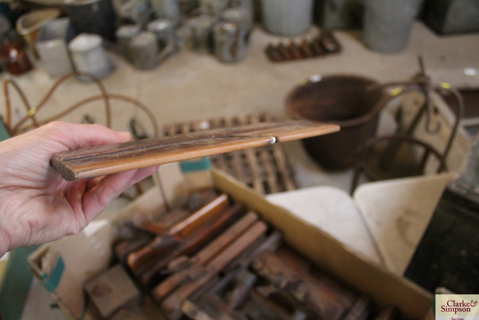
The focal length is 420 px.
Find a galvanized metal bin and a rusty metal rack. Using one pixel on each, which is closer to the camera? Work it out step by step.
Galvanized metal bin: at (56, 46), depth ≈ 206.7 cm
Rusty metal rack: at (247, 161), depth ≈ 153.3 cm
Depths: 153.3 < 206.7
Answer: rusty metal rack
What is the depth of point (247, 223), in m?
0.979
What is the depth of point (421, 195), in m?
1.079
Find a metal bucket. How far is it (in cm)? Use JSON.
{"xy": [339, 111], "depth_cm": 158.7}
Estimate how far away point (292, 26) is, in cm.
239.2
